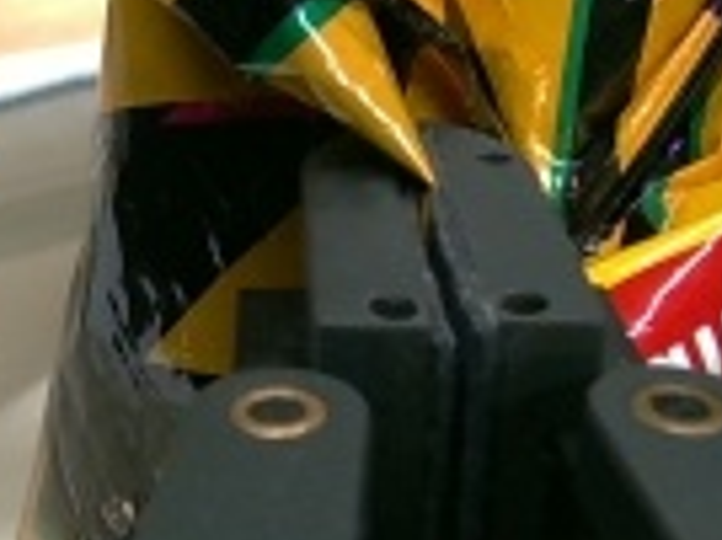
The real-world distance between the yellow-and-black chip bag at x=676, y=136 and the spot at pixel x=216, y=414 is approximately 9 cm.
Behind the spot at pixel x=446, y=237, at a greater camera distance, sits the spot at pixel x=623, y=29, by 5 cm.
Between the yellow-and-black chip bag at x=676, y=136 and the spot at pixel x=216, y=414, the one that comes first in depth is the spot at pixel x=216, y=414.
The depth of the spot at pixel x=553, y=2 minus the depth of the spot at pixel x=553, y=253 comes out to 5 cm.
